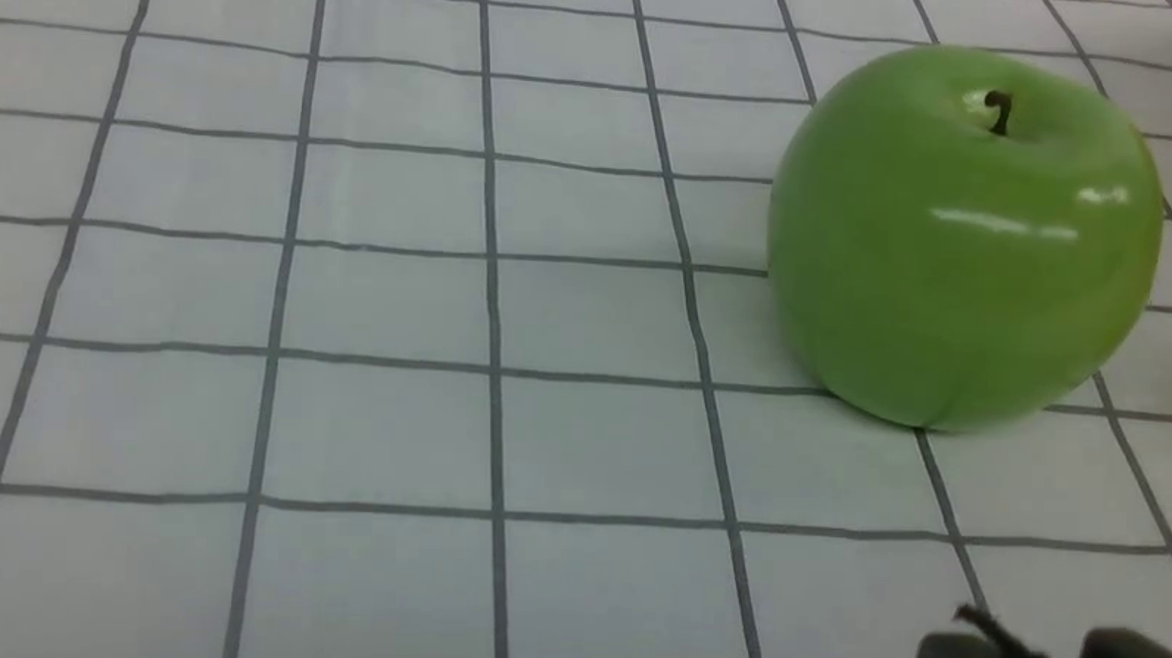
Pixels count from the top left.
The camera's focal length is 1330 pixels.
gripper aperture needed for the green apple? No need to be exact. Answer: roughly 0.08 m
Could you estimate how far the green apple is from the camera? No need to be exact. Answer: roughly 0.25 m
